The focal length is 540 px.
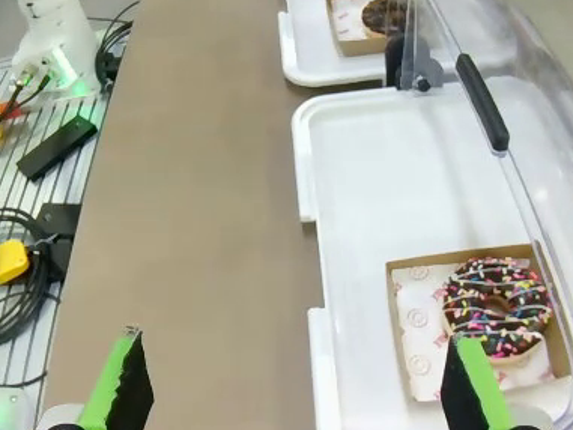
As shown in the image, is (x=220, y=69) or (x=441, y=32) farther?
(x=220, y=69)

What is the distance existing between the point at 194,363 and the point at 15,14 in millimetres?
3077

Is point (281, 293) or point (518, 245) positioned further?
point (281, 293)

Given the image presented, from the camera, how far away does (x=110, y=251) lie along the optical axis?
0.56 m

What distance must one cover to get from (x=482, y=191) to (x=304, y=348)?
0.24 meters

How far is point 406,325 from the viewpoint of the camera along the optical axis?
0.46 metres

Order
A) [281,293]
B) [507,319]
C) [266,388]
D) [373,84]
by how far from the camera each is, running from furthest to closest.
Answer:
[373,84] → [281,293] → [266,388] → [507,319]

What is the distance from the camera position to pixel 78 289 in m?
0.54

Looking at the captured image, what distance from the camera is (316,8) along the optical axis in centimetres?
79.5

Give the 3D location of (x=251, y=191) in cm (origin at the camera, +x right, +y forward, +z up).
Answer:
(-3.7, 58.9, 2.5)

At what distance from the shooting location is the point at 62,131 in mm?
912

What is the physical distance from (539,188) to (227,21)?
62.4 cm

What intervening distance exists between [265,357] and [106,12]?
2.64 metres

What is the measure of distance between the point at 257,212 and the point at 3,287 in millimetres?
420

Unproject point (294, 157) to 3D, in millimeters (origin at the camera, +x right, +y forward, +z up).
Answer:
(8, 571, 61)

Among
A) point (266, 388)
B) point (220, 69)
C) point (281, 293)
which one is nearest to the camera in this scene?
point (266, 388)

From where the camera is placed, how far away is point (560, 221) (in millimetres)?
309

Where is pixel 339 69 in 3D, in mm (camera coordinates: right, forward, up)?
(67, 671, 183)

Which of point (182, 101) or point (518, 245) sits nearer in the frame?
point (518, 245)

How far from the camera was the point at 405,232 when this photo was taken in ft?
1.72

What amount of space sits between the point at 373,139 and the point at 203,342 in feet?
0.95

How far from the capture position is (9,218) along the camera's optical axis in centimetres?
77.0

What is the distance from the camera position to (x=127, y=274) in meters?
0.54
